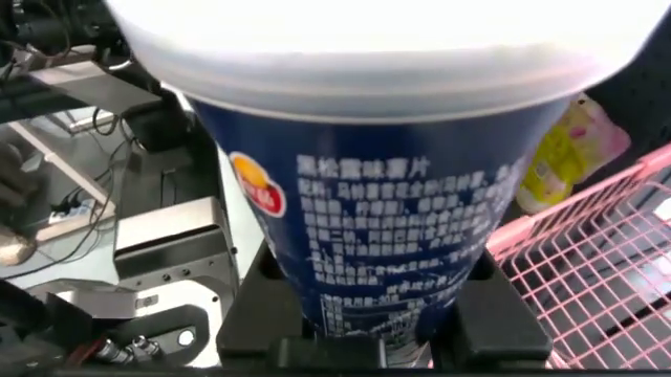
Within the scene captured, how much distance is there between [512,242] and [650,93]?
0.253m

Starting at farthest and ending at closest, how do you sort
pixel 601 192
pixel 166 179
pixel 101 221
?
pixel 101 221 → pixel 166 179 → pixel 601 192

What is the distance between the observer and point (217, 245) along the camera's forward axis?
449 mm

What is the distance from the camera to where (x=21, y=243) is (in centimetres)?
133.9

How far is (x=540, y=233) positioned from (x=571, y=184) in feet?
0.512

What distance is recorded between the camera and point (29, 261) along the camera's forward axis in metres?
1.367

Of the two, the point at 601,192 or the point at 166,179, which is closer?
the point at 601,192

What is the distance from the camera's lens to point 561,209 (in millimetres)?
335

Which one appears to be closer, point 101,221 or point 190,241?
point 190,241

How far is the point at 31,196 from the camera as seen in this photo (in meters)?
1.551

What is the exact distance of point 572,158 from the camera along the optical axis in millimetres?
456

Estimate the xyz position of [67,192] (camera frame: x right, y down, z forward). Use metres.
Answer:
(-1.166, 0.024, 1.507)

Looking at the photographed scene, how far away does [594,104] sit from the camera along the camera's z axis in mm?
438

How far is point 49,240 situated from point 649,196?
1.849 meters

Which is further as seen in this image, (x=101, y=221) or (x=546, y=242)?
(x=101, y=221)

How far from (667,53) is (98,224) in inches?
66.26

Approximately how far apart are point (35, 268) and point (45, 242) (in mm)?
113

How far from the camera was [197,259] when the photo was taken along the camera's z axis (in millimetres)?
442

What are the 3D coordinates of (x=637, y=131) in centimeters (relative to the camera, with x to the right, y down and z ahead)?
(37.3, -6.8, 41.5)

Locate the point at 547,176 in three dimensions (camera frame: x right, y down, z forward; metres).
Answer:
(0.319, -0.015, 0.506)

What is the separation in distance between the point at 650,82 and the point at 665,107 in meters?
0.032

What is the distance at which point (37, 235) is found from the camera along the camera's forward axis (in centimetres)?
139.4

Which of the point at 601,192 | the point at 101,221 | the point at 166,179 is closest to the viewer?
the point at 601,192
